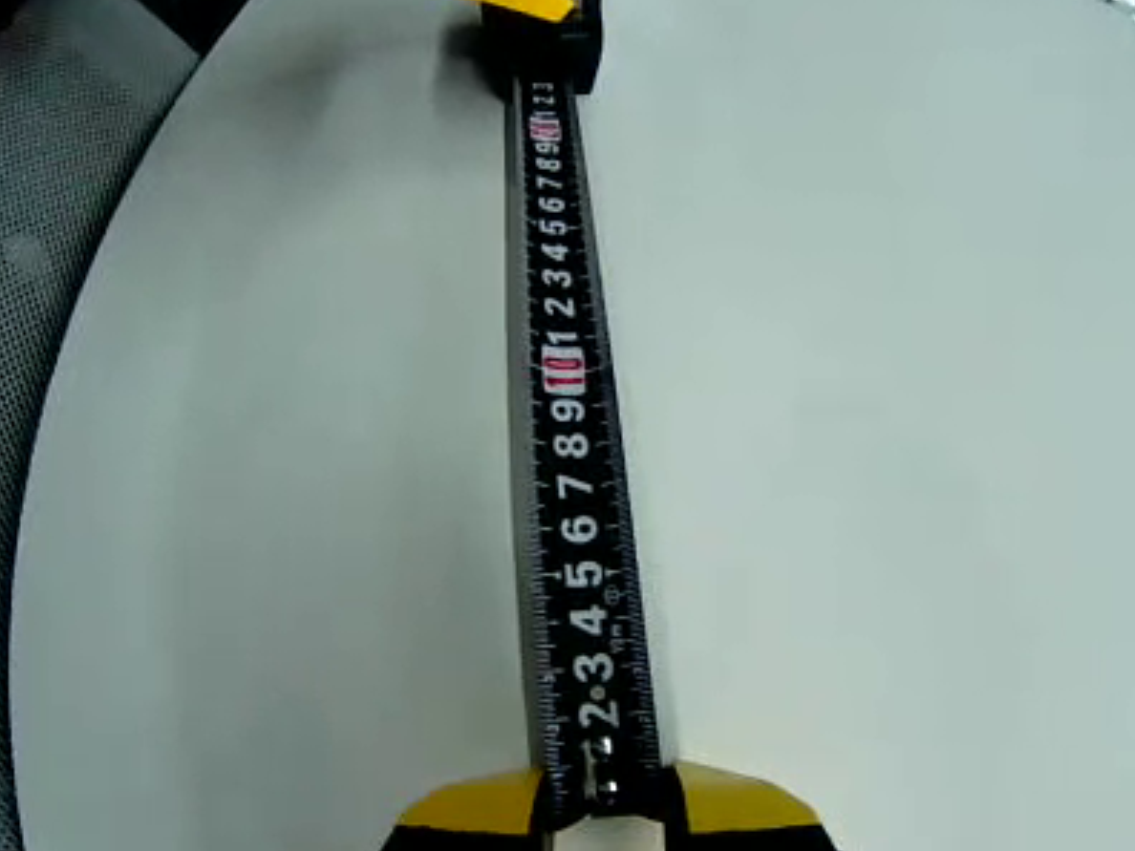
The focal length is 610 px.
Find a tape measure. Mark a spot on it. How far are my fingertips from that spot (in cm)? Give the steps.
Where the fingertips would meet: pixel (608, 763), depth ≈ 12.5 cm
Tape measure: pixel (583, 591), depth ≈ 12.4 cm
Forward = object depth − fingertip depth = 12.4 − 12.5 = -0.1 cm
Right of the fingertips ≈ -0.5 cm
Down from the fingertips ≈ -4.0 cm
Straight-line distance = √(forward² + right² + down²) = √((-0.1)² + (-0.5)² + (-4.0)²) = 4.0 cm
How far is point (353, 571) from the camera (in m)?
0.142
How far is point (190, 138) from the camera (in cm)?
20.9
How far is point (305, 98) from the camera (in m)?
0.212
